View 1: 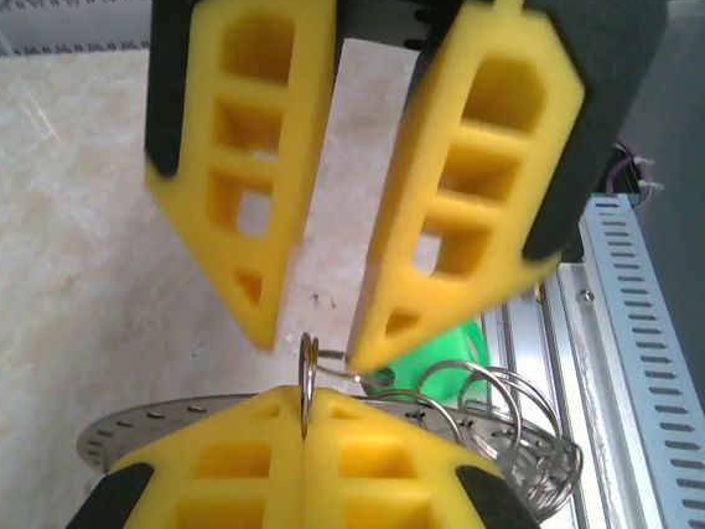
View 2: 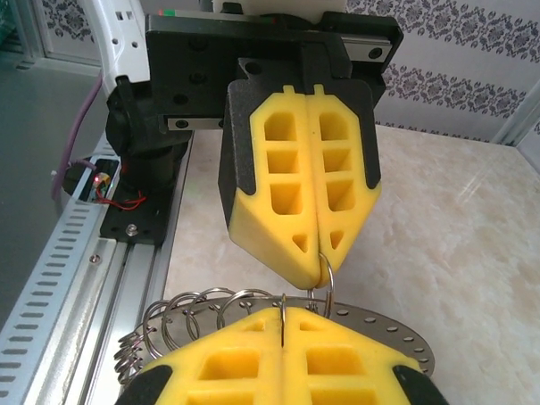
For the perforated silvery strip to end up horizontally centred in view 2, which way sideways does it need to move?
Right
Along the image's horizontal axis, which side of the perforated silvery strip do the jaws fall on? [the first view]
Left
